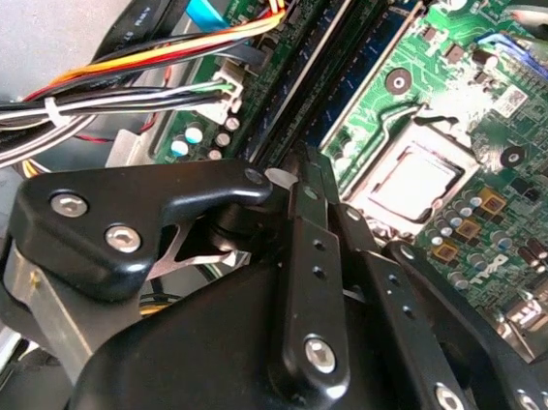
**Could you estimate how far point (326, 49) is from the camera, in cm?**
The camera is 15.0 cm from point (326, 49).

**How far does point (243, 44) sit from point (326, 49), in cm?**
They're about 4.0 cm apart.

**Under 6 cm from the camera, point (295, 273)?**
no

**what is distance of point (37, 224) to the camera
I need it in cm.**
About 7.0 cm from the camera.

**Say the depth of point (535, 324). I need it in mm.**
About 242 mm from the camera.

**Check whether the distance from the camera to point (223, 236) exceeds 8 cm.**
yes

